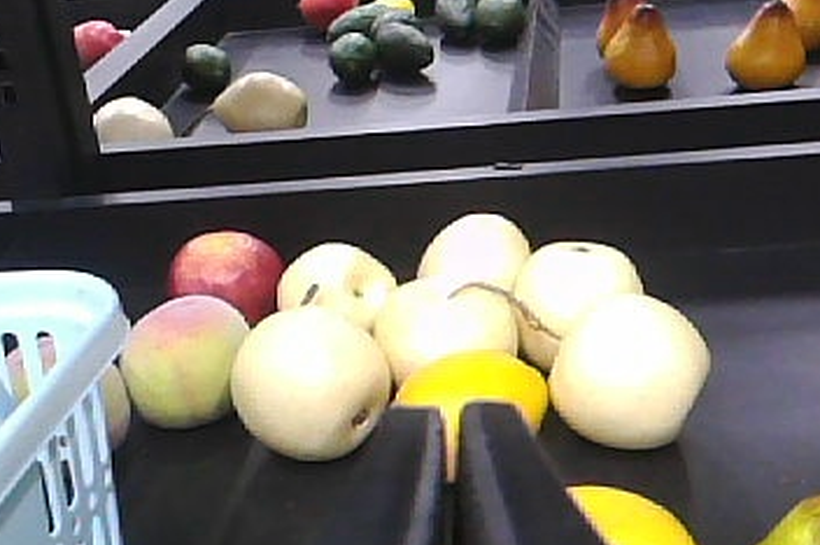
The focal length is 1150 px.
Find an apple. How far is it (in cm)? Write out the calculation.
Location: (310, 378)
Edges: (266, 443), (353, 322)
Span in pixels = √((353 − 266)² + (443 − 322)²) = 149 px
Physical span ≈ 7.8 cm
Depth = focal length × physical span ÷ span in pixels = 1150 × 7.8 ÷ 149 = 60.2 cm
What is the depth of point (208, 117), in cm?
121.8
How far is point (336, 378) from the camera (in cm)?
60.2
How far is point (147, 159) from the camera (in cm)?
93.7
